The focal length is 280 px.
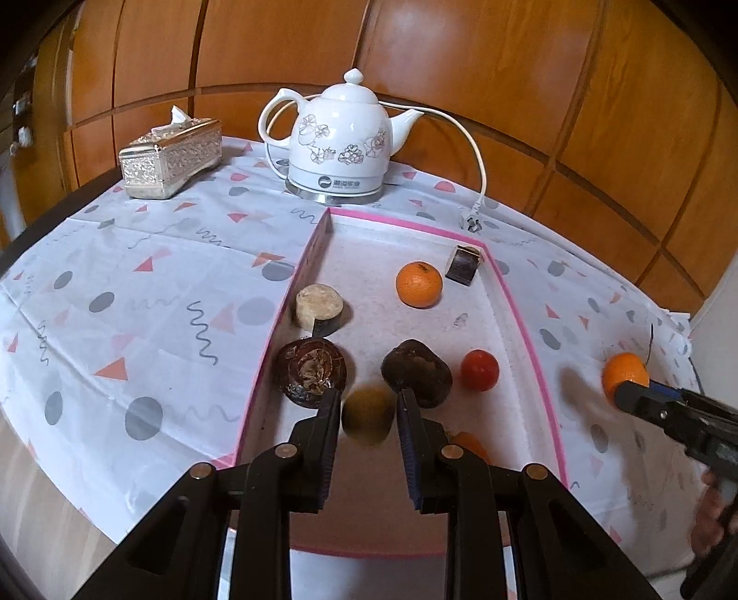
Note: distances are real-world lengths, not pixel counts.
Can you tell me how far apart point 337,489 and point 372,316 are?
13.6cm

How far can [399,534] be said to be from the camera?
121mm

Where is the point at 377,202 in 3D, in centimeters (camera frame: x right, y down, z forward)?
(1.5, -17.9, 40.1)

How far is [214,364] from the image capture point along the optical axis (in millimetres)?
173

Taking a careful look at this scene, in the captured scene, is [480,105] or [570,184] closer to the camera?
[480,105]

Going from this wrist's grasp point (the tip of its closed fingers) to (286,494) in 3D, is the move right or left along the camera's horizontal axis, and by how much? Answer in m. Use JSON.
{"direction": "left", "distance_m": 0.020}

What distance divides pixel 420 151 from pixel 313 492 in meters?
0.526

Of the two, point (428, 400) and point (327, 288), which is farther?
point (327, 288)

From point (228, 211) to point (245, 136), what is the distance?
0.310 m

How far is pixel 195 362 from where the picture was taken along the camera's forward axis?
17.0 cm

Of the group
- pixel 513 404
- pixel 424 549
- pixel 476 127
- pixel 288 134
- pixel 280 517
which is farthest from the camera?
pixel 288 134

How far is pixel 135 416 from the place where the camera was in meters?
0.129

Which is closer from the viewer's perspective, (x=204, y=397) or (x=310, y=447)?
(x=310, y=447)

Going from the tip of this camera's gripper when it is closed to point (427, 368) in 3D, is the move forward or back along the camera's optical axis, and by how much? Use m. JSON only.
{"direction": "forward", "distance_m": 0.040}

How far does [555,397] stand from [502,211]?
375mm

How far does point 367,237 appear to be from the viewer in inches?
12.21

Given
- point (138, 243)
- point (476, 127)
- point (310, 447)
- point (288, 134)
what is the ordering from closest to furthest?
point (310, 447)
point (138, 243)
point (476, 127)
point (288, 134)

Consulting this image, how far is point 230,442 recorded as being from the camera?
0.458 feet

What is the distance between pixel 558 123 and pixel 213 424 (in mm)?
626

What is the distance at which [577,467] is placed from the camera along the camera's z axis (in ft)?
0.527

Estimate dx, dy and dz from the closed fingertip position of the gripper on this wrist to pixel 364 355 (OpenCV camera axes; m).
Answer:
(-0.002, -0.011, 0.070)

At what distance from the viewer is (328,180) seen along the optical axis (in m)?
0.346

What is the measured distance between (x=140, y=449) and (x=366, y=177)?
0.390m

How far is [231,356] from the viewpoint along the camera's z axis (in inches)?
7.15

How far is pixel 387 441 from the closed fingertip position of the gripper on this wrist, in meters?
0.048

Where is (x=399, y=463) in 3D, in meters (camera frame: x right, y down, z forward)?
(0.019, 0.083, 0.150)

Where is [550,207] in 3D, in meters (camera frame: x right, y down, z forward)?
(0.364, -0.225, 0.443)
